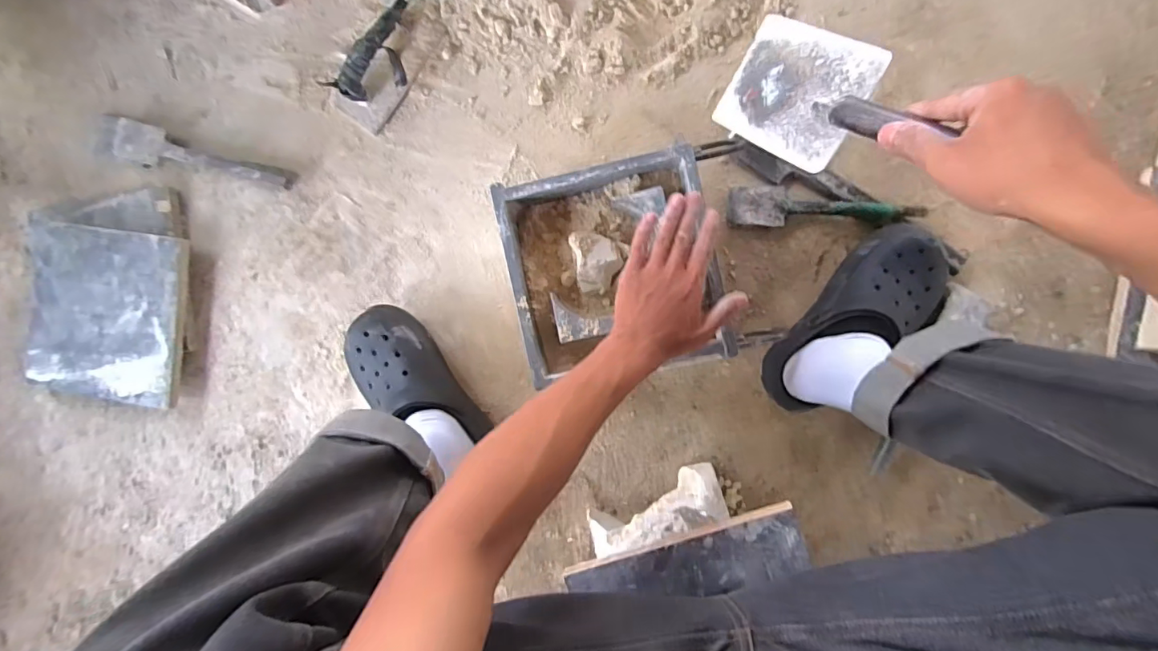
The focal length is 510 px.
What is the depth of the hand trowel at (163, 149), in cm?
74.0
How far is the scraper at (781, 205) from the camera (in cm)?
65.7
